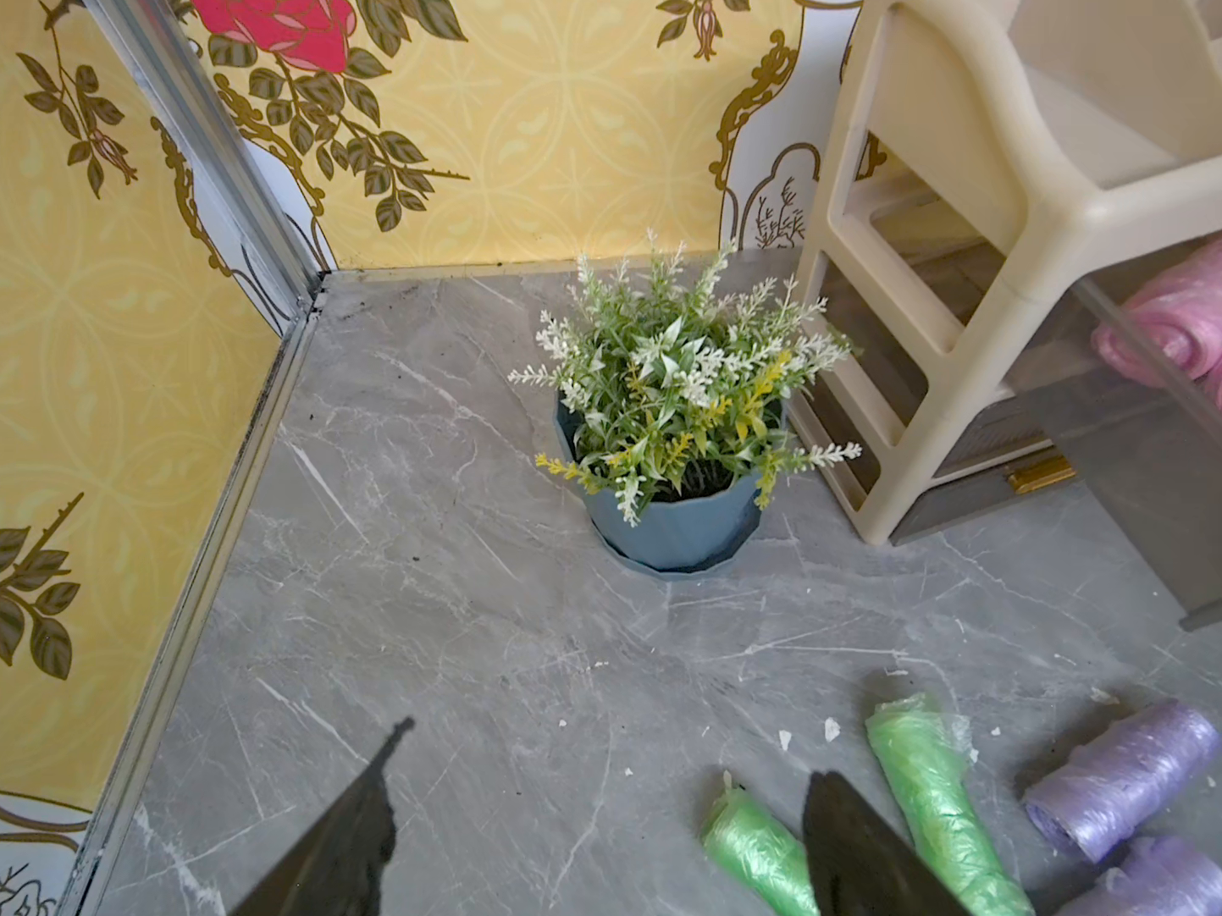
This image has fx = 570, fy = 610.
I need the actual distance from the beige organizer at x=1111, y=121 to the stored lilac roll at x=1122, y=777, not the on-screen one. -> about 30.4 cm
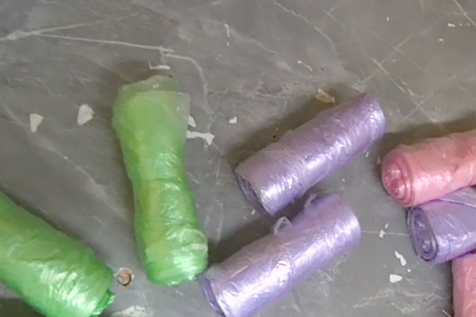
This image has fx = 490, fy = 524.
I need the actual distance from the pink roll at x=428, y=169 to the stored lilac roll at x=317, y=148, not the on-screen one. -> about 7.9 cm
